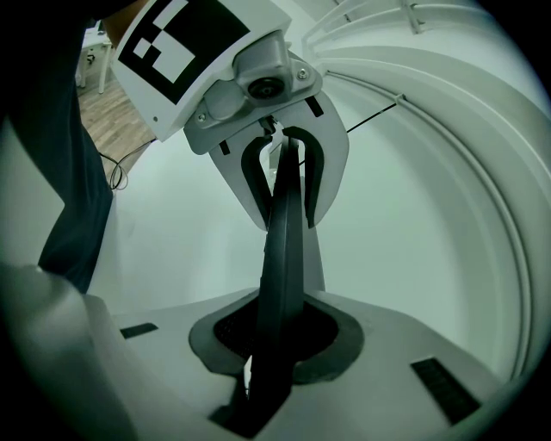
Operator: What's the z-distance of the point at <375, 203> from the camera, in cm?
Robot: 50.5 cm.
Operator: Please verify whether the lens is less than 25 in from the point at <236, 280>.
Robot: Yes.
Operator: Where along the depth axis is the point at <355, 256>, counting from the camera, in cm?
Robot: 50.0 cm.
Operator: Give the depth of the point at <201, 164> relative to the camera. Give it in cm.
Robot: 49.1 cm.
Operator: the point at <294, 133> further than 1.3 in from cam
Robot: Yes.
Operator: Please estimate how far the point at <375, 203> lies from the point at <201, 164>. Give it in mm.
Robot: 794 mm.
